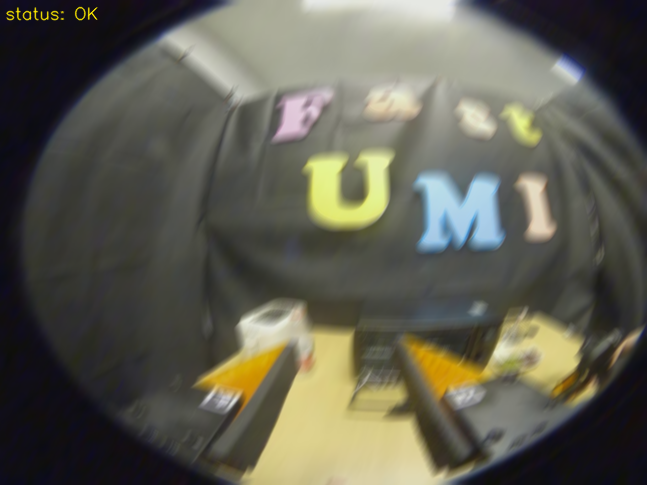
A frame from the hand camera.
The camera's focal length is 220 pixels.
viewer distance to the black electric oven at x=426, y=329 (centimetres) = 39.0
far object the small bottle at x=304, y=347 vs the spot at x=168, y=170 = spot at x=168, y=170
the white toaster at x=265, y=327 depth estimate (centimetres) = 50.0
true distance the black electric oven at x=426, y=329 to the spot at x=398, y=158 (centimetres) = 72.9
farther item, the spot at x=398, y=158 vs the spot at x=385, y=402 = spot at x=398, y=158
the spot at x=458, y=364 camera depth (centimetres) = 8.3
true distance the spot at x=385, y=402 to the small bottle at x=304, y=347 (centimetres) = 26.2
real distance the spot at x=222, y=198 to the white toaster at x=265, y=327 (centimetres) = 73.0
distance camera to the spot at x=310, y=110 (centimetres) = 91.5
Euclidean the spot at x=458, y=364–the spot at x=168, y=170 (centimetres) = 104.4
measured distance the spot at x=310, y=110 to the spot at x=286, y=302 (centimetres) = 105.3
